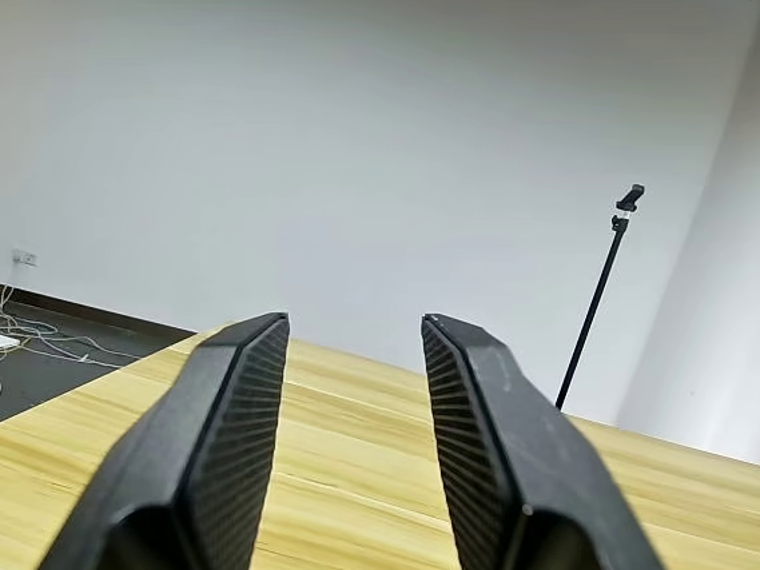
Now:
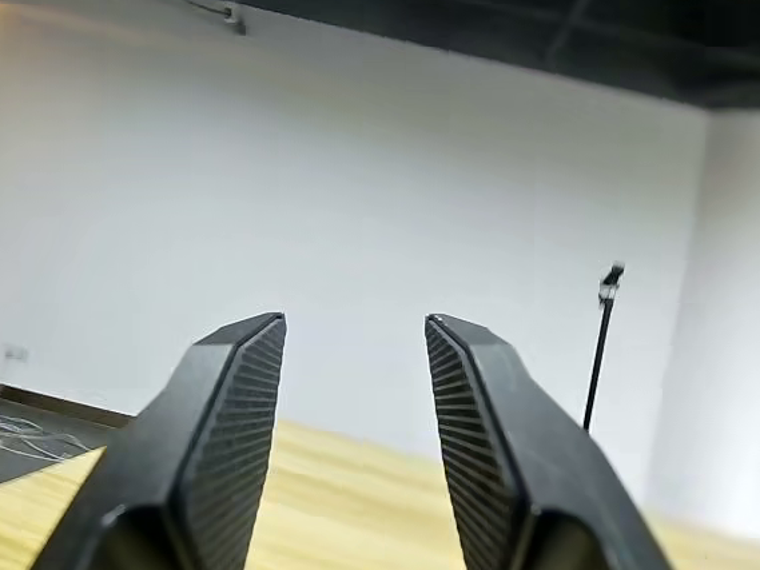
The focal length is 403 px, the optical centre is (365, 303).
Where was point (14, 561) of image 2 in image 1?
[60, 476]
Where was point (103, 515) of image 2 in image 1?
on the gripper
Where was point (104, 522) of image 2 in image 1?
on the gripper
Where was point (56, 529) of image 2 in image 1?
on the gripper
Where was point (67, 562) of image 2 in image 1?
on the gripper
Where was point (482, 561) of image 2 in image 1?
on the gripper
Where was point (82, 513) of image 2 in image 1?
on the gripper
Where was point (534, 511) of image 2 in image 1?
on the gripper
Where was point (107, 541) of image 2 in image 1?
on the gripper
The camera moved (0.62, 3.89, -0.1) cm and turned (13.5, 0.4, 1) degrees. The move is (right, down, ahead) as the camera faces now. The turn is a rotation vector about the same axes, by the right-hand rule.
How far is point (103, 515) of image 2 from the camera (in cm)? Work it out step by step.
Same point in image 1: it moves with the camera, so can't triangulate
Estimated depth ≈ 4.7 cm
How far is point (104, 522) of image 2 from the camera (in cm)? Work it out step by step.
Same point in image 1: it moves with the camera, so can't triangulate
Estimated depth ≈ 4.6 cm
